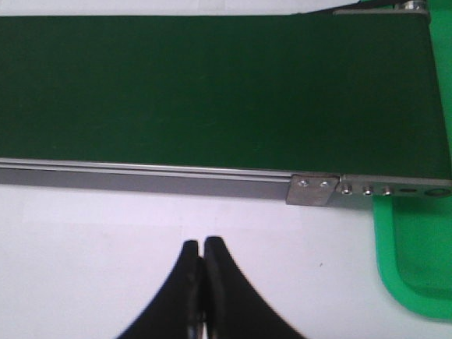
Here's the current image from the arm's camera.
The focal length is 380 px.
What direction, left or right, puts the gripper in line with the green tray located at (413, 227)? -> Right
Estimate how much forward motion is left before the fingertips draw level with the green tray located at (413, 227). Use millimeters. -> 193 millimeters
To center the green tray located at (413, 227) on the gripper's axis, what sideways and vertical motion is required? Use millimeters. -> 177 millimeters to the right; 95 millimeters down
